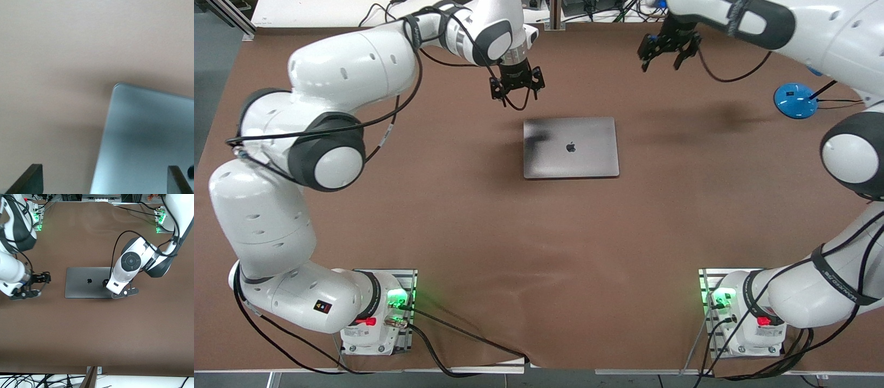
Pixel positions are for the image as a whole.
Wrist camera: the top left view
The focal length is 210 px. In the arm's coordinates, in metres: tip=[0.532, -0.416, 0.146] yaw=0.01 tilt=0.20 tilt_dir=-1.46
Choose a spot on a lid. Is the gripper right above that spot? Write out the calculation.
Lid: at (188, 147)
Where the gripper would land: (109, 104)
Offset right in the image ≈ 0.117 m
Offset up in the image ≈ -0.071 m
Image right, in the arm's axes = (cos(yaw), sin(yaw)) = (cos(0.01), sin(0.01)) = (1.000, 0.010)
Image up, in the arm's axes = (-sin(yaw), cos(yaw)) = (-0.010, 1.000)
Move = offset right × image right + offset up × image up = 0.117 × (1.000, 0.010) + (-0.071) × (-0.010, 1.000) = (0.118, -0.070) m
New position = tip + move = (0.532, -0.416) + (0.118, -0.070) = (0.650, -0.486) m
Distance to move = √(0.118² + (-0.070)²) = 0.137 m
Lined up (within 0.02 m)? 0.137 ≥ 0.02, so no
